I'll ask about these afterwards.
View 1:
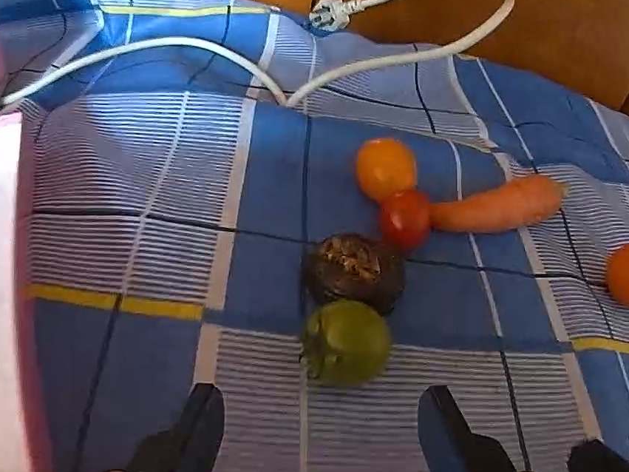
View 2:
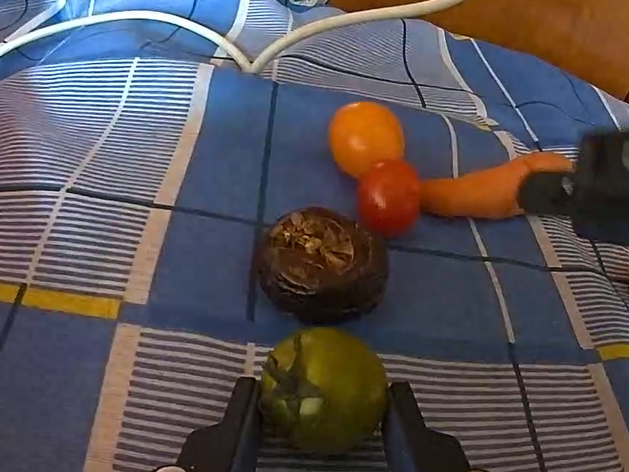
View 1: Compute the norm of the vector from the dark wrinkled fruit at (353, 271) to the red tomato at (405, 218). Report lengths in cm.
Around 4.9cm

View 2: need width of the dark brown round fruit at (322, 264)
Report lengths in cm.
Around 4.2cm

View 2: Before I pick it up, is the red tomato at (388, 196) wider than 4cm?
Nope

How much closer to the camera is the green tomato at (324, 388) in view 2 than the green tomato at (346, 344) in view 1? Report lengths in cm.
5.5cm

